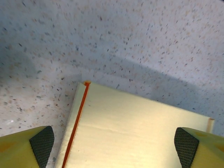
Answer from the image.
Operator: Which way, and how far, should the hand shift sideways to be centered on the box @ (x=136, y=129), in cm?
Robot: About 2.1 cm right, I think.
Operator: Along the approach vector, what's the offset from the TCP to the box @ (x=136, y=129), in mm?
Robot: 24 mm from the fingertips.
